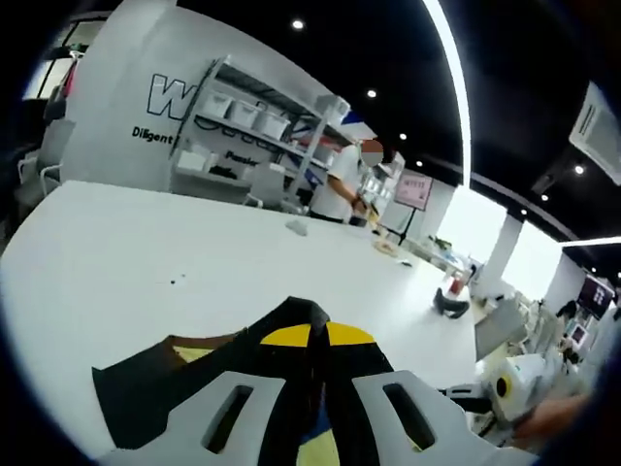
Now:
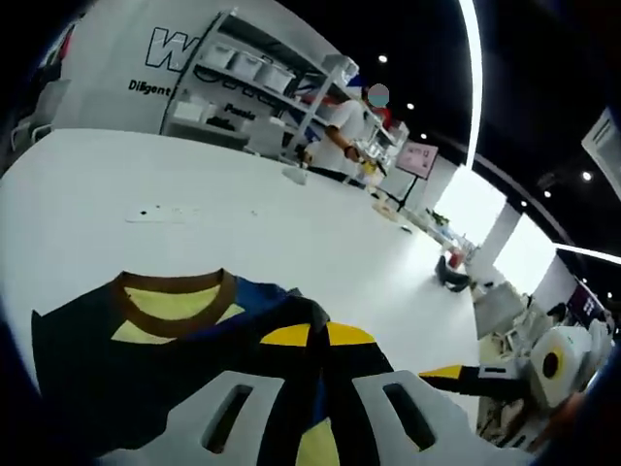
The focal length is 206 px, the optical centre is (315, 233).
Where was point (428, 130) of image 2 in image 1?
[422, 156]
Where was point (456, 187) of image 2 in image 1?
[456, 209]
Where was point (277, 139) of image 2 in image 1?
[278, 184]
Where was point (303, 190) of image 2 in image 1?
[305, 241]
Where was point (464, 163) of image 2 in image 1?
[461, 183]
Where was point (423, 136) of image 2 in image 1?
[419, 163]
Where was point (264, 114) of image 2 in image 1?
[264, 159]
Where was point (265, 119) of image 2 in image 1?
[265, 166]
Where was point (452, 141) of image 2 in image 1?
[447, 163]
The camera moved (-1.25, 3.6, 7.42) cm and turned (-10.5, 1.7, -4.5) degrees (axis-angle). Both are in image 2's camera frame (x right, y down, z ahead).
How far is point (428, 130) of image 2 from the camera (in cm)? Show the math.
Same point in image 1: (422, 156)
Lens distortion: too large to triangulate
Depth by eye: about 422.6 cm
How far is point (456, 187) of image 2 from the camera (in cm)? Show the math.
Same point in image 1: (456, 209)
Lens distortion: too large to triangulate
Depth by eye: about 431.3 cm
